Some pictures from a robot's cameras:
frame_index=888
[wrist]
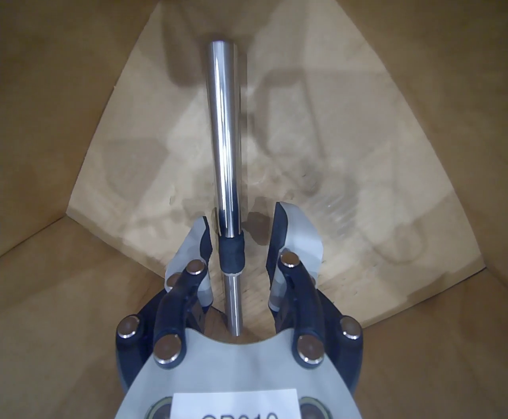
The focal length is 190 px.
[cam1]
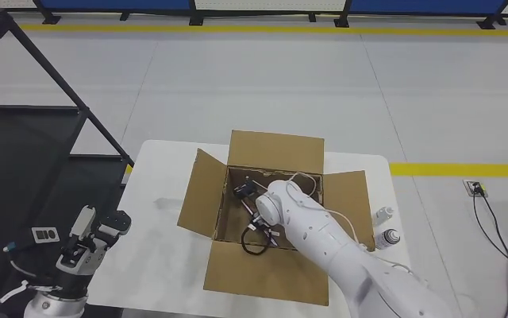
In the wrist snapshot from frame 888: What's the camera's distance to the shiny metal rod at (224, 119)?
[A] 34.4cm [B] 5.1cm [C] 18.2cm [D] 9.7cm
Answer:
[D] 9.7cm
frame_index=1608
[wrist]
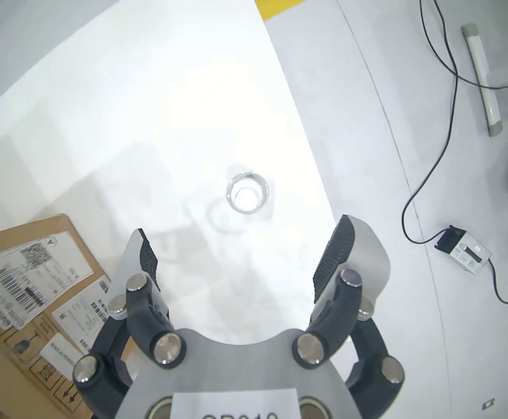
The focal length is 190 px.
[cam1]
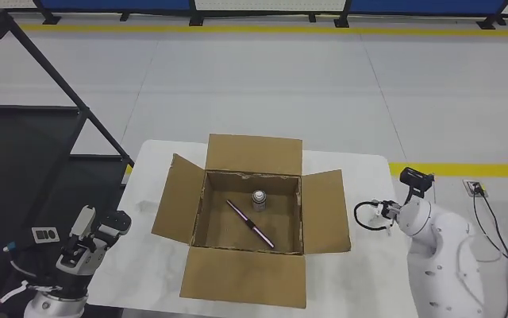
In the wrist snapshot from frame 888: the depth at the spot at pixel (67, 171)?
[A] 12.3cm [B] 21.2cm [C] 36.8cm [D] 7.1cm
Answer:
[A] 12.3cm
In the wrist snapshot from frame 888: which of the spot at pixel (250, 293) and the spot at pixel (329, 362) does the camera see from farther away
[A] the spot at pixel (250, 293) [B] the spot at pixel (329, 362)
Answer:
[A] the spot at pixel (250, 293)
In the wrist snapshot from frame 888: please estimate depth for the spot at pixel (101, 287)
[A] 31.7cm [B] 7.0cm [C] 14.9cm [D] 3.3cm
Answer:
[C] 14.9cm
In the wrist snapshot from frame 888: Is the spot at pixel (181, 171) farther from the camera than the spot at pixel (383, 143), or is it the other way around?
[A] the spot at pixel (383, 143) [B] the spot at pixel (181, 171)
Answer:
[B] the spot at pixel (181, 171)
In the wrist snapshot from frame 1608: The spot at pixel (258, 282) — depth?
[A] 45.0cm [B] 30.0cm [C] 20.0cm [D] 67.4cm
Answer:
[B] 30.0cm
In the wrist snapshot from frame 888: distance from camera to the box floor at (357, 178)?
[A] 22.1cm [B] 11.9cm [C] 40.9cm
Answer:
[B] 11.9cm
